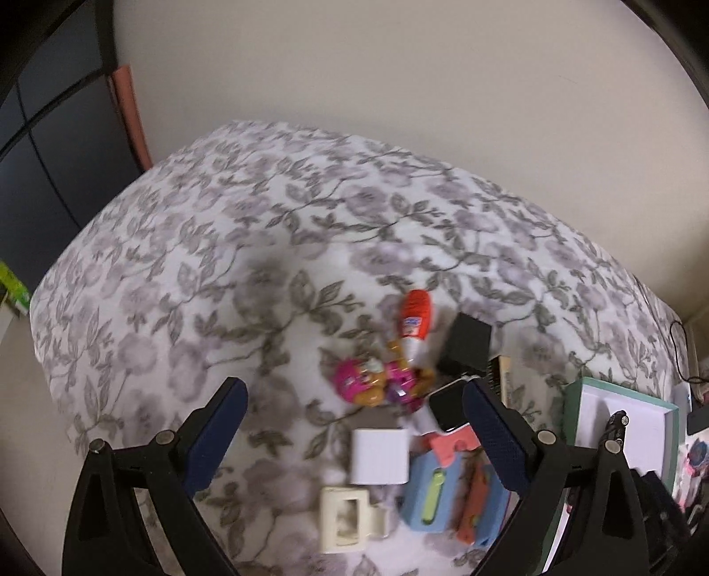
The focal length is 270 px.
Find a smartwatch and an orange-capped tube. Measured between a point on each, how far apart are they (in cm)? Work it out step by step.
Smartwatch: at (442, 414), depth ≈ 17.2 cm
Orange-capped tube: at (417, 310), depth ≈ 24.3 cm
Gap in the image plane ≈ 7.1 cm
Depth gap = 24.3 - 17.2 = 7.1 cm
Distance = sqrt(gap in the image plane^2 + depth gap^2) = sqrt(7.1^2 + 7.1^2) = 10.0 cm
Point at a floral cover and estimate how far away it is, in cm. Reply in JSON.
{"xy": [266, 254], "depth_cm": 29.6}
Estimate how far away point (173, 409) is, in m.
0.199
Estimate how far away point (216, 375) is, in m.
0.221
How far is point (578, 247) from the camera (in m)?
0.336
